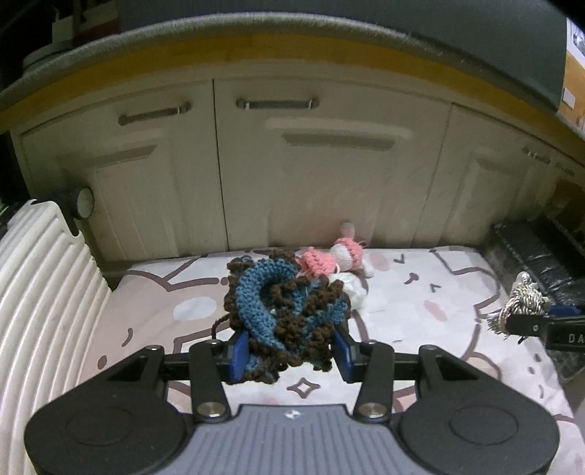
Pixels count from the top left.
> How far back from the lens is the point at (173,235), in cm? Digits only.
42.5
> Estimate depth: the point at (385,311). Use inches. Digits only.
15.0
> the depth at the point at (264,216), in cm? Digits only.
42.7
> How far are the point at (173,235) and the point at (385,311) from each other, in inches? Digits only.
14.1
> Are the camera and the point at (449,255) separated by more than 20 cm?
Yes.
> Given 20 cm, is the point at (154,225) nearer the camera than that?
No.
